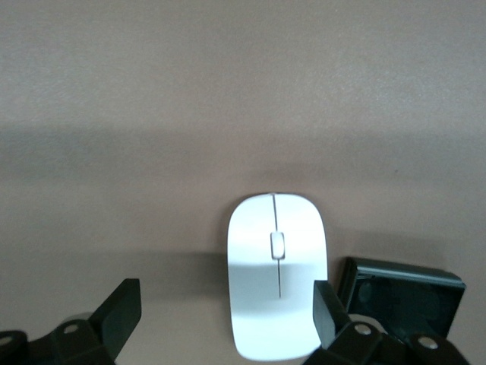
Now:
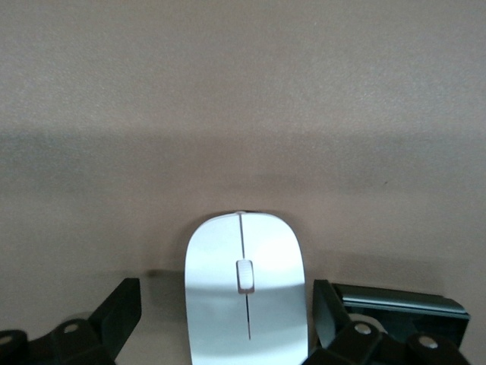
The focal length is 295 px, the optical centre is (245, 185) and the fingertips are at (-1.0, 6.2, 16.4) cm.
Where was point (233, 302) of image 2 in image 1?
[267, 267]
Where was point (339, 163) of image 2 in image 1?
[356, 153]
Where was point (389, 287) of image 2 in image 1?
[397, 260]
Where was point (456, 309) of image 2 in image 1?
[454, 279]
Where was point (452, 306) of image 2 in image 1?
[451, 277]
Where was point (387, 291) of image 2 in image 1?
[395, 264]
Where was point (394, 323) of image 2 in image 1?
[401, 289]
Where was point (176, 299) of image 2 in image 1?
[216, 267]
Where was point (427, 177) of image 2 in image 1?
[432, 167]
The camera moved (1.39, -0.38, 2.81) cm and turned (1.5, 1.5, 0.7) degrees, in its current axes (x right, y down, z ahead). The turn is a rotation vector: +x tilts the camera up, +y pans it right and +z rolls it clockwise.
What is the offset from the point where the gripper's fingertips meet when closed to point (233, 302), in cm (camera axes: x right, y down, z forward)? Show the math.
In image 1: (267, 267)
Lens distortion: small
With the camera's turn undone = (267, 267) rotated by (-1.5, -1.5, -0.7) degrees = (260, 275)
Parallax in x = 260 − 233 = 27 px
Pixels from centre = 260 − 245 = 15 px
Depth = (focal length × move right − pixels from centre × move ahead) ÷ parallax = (295 × 1.39 − 15 × 2.81) ÷ 27 = (410.05 − 42.15) ÷ 27 = 367.9 ÷ 27 = 13.6 cm
Right of the camera = (x − centre x) × depth ÷ focal length = (233 − 245) × 13.6 ÷ 295 = -0.6 cm
Down from the camera = (y − centre y) × depth ÷ focal length = (302 − 185) × 13.6 ÷ 295 = 5.4 cm
Offset = (right, down, depth) − fingertips = (-0.6, 5.4, 13.6) − (-1.0, 6.2, 16.4) = (0.4, -0.8, -2.8) cm
If I closed now, would that point be between the fingertips? maybe
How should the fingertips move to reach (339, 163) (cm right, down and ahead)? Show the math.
In image 1: (356, 153)
Lens distortion: small
With the camera's turn undone = (356, 153) rotated by (-1.5, -1.5, -0.7) degrees = (347, 160)
Parallax in x = 347 − 339 = 8 px, too small to triangulate
Estimated depth ≈ 14.7 cm
Right of the camera = (x − centre x) × depth ÷ focal length = (339 − 245) × 14.7 ÷ 295 = 4.7 cm
Down from the camera = (y − centre y) × depth ÷ focal length = (163 − 185) × 14.7 ÷ 295 = -1.1 cm
Offset = (right, down, depth) − fingertips = (4.7, -1.1, 14.7) − (-1.0, 6.2, 16.4) = (5.7, -7.3, -1.7) cm
If I closed now, would that point be between the fingertips? no
